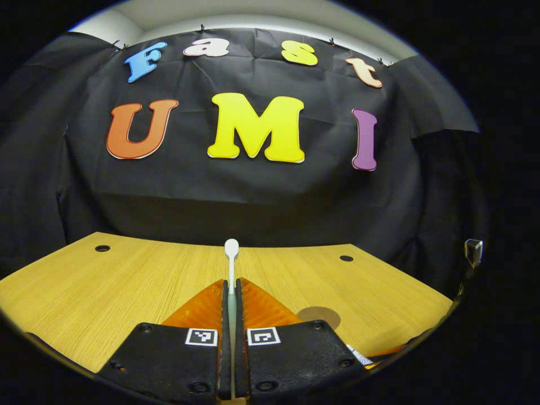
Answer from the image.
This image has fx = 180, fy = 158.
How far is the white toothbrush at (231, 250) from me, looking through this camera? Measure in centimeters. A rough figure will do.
17 centimeters
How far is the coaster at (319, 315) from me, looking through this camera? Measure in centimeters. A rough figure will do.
26 centimeters
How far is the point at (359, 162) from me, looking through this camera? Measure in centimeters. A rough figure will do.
67 centimeters
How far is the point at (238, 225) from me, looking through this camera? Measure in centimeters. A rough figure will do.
57 centimeters
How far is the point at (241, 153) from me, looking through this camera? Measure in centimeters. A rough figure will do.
57 centimeters
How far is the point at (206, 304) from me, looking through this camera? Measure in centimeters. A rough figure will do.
9 centimeters
